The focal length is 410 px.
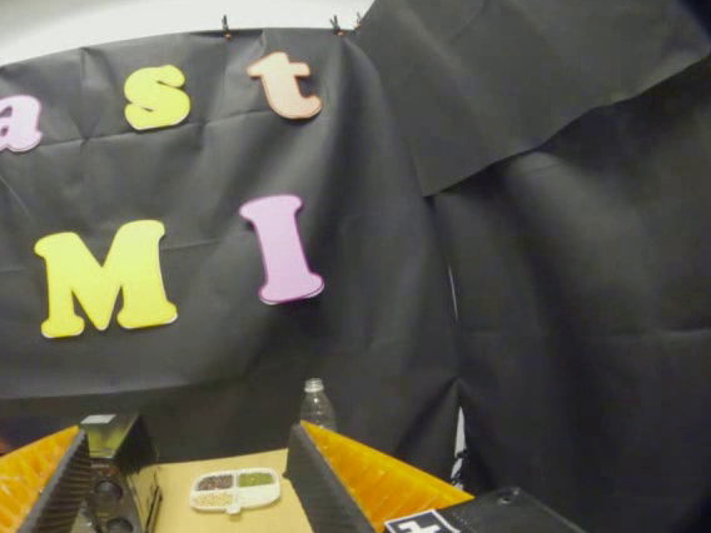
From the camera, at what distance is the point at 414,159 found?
115.2 cm

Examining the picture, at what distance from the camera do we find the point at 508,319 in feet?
2.885

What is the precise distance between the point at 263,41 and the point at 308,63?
7.17 inches

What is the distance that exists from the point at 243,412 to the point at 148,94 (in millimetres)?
1048

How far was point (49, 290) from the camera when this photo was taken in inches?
30.10

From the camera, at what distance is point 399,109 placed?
3.834 ft

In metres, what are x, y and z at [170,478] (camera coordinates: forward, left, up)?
(0.622, 0.313, -0.476)

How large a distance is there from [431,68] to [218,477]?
3.911 feet

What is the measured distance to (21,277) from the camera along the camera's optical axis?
2.420ft

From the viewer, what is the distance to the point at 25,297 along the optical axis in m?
0.733

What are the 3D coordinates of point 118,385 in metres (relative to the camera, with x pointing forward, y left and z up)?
(0.788, 0.536, -0.331)

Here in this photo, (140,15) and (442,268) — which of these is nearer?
(442,268)

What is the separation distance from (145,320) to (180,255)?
0.672ft

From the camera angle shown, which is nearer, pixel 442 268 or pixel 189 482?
pixel 189 482

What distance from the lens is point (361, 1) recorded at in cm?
174.6

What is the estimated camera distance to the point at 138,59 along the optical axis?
0.987 metres

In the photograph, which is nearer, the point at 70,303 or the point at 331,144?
the point at 70,303

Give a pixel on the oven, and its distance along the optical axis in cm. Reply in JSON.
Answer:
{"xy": [117, 492], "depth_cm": 35.3}
